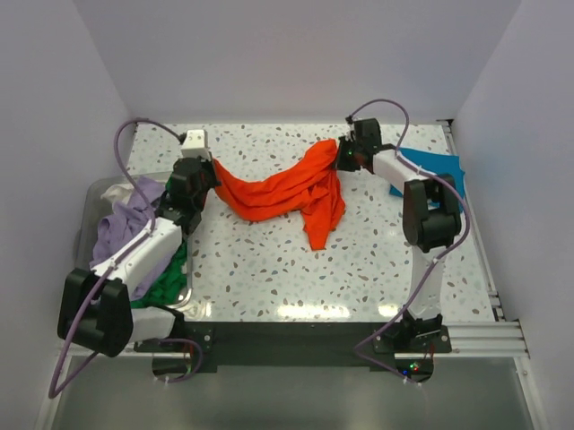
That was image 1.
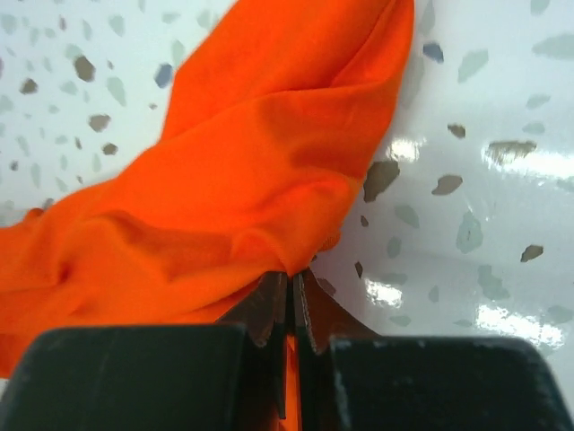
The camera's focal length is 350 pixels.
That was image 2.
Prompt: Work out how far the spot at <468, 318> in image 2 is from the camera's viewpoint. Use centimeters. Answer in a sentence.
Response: The range from the camera to the spot at <468, 318> in image 2 is 17.5 centimetres.

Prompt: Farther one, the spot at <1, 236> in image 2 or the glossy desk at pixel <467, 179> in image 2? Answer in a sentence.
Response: Of the two, the spot at <1, 236> in image 2 and the glossy desk at pixel <467, 179> in image 2, the farther is the spot at <1, 236> in image 2.

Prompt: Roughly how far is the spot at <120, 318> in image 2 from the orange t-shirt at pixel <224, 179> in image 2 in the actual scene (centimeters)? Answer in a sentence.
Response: The spot at <120, 318> in image 2 and the orange t-shirt at pixel <224, 179> in image 2 are 12.4 centimetres apart.

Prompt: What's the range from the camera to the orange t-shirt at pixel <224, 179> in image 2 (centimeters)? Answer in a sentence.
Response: Relative to the camera, the orange t-shirt at pixel <224, 179> in image 2 sits at a depth of 17.3 centimetres.

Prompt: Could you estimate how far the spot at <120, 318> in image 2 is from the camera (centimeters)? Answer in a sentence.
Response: The distance from the camera to the spot at <120, 318> in image 2 is 22.4 centimetres.

